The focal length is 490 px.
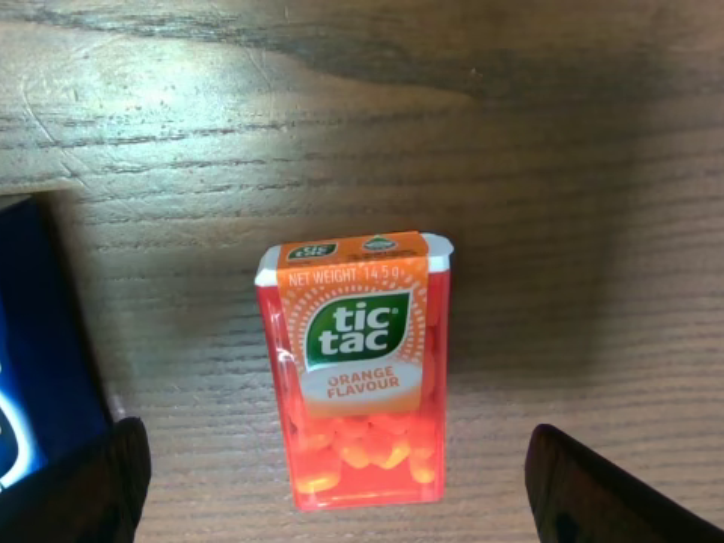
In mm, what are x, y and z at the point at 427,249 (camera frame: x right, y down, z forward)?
(13, -4, 99)

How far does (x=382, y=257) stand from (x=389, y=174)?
0.065 ft

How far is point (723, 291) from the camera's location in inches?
4.88

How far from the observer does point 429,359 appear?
0.101m

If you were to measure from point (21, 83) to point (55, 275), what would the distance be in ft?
0.129

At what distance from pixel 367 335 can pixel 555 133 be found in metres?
0.058

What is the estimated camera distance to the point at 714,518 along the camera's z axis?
0.502 ft

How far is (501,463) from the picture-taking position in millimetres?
138

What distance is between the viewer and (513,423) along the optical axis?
13.2cm

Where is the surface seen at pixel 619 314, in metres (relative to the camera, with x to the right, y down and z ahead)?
(0.062, 0.010, 0.123)

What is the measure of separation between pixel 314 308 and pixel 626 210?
0.074m

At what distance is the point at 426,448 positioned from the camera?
0.109 metres

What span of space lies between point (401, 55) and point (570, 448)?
0.077 m

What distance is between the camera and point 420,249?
99mm

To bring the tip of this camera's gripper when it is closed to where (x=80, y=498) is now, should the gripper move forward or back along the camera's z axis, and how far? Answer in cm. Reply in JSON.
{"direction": "back", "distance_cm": 2.2}

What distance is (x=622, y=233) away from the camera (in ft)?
0.379

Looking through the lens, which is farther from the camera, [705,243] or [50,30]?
[705,243]

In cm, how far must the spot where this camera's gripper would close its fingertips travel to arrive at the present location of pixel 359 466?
1.6

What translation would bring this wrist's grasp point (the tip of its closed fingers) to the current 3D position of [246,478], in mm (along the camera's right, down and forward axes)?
(-25, 20, 34)

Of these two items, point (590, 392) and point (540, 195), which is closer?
point (540, 195)

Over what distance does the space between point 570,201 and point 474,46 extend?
4.0 cm

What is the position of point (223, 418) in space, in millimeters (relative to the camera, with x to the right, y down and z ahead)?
(-35, 37, 122)

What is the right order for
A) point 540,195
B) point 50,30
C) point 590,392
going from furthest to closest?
point 590,392 > point 540,195 > point 50,30

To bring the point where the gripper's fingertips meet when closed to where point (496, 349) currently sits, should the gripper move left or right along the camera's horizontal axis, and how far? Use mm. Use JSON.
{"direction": "right", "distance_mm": 40}

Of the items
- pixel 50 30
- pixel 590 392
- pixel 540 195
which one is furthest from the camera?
pixel 590 392

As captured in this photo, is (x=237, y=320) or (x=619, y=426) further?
(x=619, y=426)

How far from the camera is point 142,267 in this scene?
0.105 m
